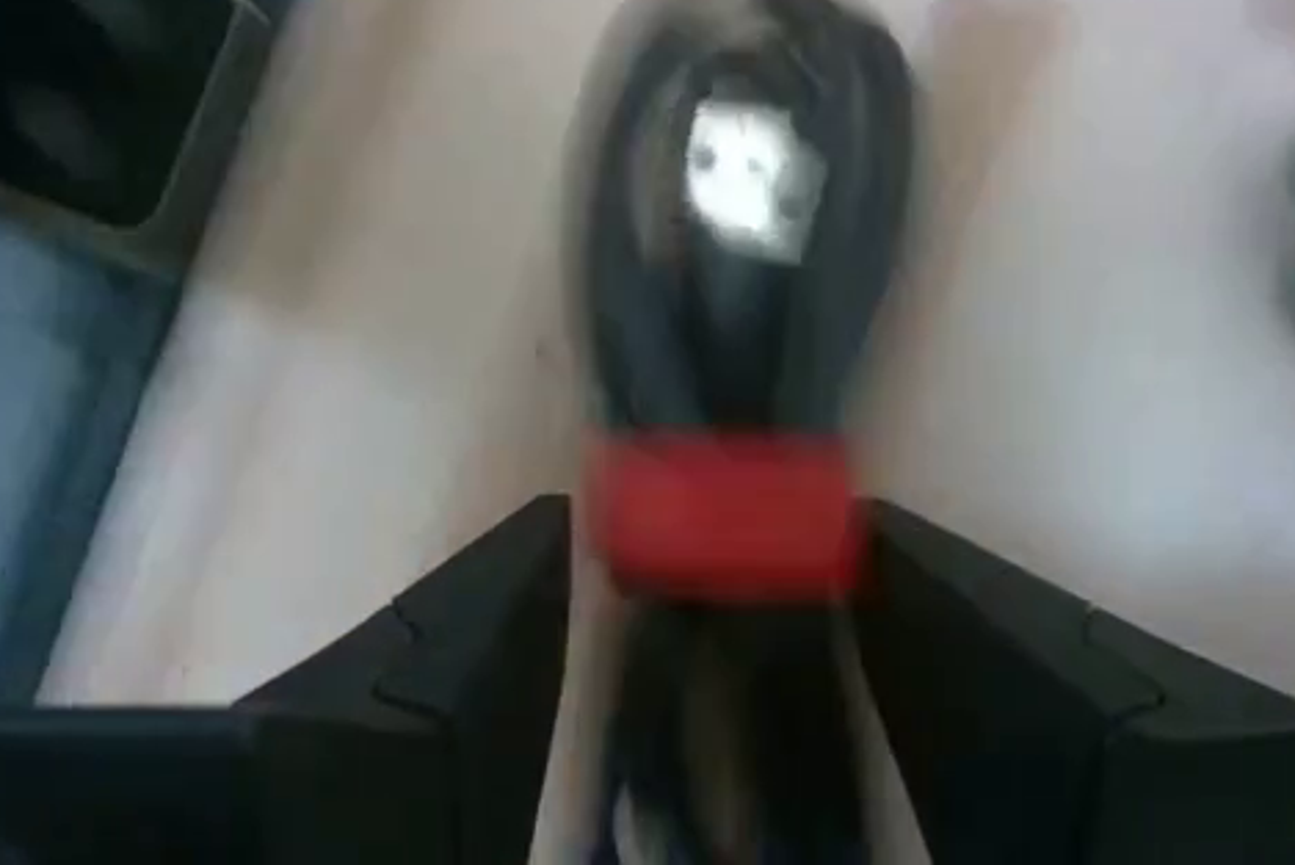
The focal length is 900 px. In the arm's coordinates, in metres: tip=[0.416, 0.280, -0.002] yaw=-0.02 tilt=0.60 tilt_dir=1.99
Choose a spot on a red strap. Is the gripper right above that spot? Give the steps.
Red strap: pixel (724, 512)
Spot straight below the gripper: (712, 526)
Offset right in the image ≈ 0.005 m
Offset up in the image ≈ 0.001 m
Image right, in the arm's axes = (cos(yaw), sin(yaw)) = (cos(-0.02), sin(-0.02)) = (1.000, -0.020)
Image up, in the arm's axes = (-sin(yaw), cos(yaw)) = (0.020, 1.000)
Move = offset right × image right + offset up × image up = 0.005 × (1.000, -0.020) + 0.001 × (0.020, 1.000) = (0.005, 0.001) m
Goal = tip + move = (0.416, 0.280) + (0.005, 0.001) = (0.421, 0.281) m
Length of the move = √(0.005² + 0.001²) = 0.005 m
Lined up (within 0.02 m)? 0.005 < 0.02, so yes
